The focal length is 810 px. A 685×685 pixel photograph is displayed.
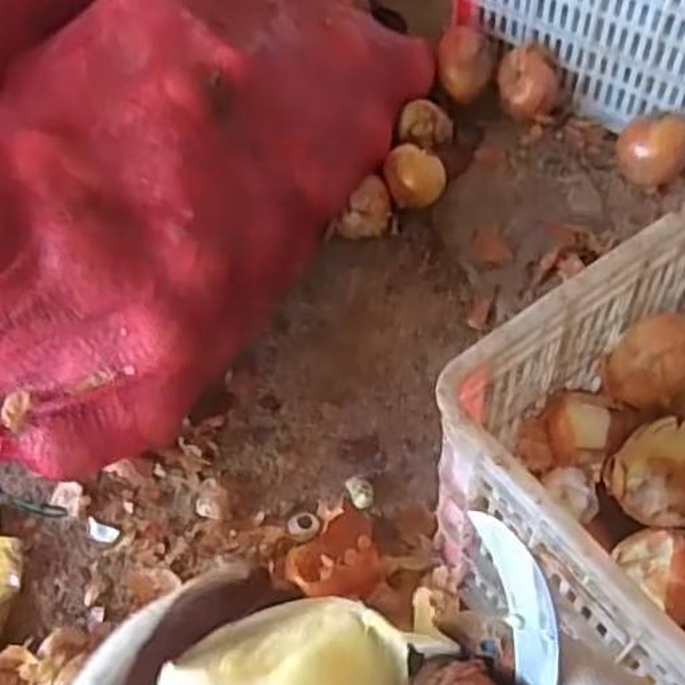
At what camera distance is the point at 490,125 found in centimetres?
121.3

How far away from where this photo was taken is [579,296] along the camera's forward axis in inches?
24.96

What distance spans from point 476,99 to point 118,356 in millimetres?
665

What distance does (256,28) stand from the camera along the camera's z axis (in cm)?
99.1

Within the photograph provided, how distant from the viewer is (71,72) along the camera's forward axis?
37.62 inches

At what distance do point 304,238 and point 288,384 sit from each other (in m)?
0.165

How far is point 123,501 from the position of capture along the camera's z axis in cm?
89.0

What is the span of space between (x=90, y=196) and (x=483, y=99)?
61.1 cm

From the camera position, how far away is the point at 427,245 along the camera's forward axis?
112.3 cm

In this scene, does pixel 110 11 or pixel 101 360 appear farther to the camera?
pixel 110 11

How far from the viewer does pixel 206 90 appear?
91.4 cm

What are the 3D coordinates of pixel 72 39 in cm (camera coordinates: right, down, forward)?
(-28.4, -30.5, 99.2)

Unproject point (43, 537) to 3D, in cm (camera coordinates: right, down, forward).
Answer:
(-31.9, 21.3, 86.3)

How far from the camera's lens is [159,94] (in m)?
0.888

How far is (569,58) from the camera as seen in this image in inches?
46.48

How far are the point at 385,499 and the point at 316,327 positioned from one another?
0.255 meters

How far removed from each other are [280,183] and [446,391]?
0.405 meters

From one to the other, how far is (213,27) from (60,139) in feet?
0.670

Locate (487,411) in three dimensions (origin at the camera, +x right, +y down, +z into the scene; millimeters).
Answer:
(118, 59, 651)

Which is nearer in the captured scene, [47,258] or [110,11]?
[47,258]
